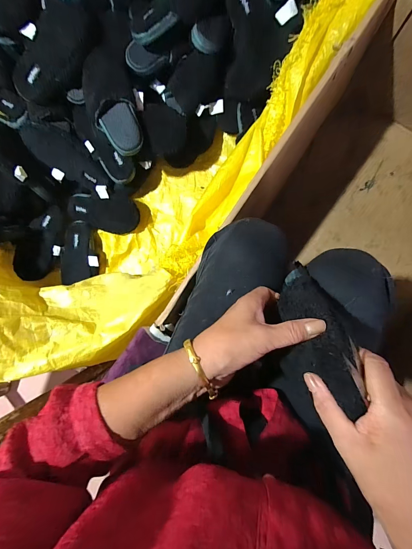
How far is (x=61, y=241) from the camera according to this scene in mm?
770

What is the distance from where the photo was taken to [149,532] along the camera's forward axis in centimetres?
17.4

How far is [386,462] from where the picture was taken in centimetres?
18.8

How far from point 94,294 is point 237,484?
49.2cm

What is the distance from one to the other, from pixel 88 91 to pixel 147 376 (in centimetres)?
63.2

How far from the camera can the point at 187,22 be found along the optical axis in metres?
0.57

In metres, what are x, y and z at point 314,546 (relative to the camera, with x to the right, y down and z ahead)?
(0.073, 0.183, 0.180)

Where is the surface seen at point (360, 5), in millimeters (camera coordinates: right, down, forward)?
(258, -449, 447)

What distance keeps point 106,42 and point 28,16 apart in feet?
0.53

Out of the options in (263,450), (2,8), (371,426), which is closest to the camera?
(371,426)

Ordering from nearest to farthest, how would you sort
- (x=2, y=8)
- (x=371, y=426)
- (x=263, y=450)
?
(x=371, y=426) < (x=263, y=450) < (x=2, y=8)

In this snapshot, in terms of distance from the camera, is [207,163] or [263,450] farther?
[207,163]

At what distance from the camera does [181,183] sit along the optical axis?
29.91 inches

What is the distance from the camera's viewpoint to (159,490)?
0.22 m

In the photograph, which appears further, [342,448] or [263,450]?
[263,450]

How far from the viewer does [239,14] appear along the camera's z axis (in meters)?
0.54

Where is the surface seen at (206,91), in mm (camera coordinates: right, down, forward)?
(0, -431, 633)

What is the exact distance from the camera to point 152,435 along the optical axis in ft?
1.22

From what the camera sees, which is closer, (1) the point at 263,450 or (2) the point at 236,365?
(2) the point at 236,365

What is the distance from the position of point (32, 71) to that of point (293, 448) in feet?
2.79

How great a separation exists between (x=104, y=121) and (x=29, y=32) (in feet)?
0.76

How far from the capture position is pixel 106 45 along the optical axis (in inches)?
23.81

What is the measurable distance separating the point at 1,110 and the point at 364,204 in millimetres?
919
